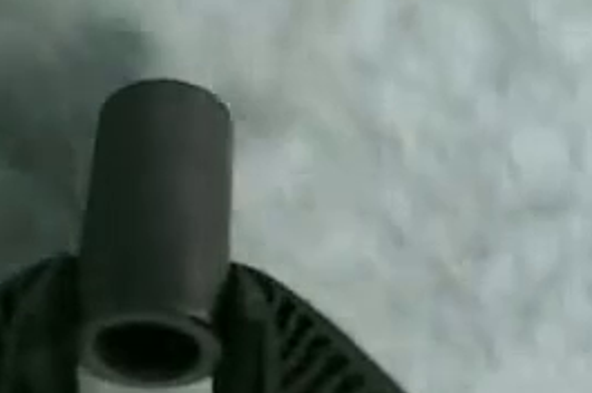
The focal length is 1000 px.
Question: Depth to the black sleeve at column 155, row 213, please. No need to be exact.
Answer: 12 cm or so.

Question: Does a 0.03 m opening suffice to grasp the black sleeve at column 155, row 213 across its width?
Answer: Yes

